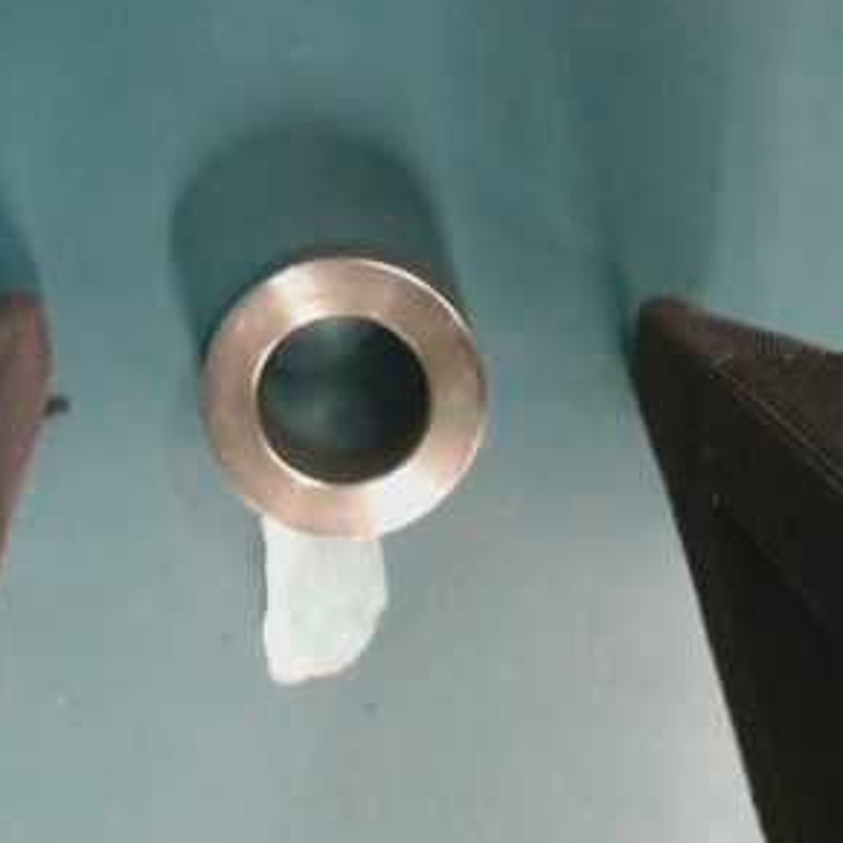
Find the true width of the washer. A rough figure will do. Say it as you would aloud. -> Twenty-two millimetres
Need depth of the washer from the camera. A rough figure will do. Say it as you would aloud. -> One hundred fifty-three millimetres
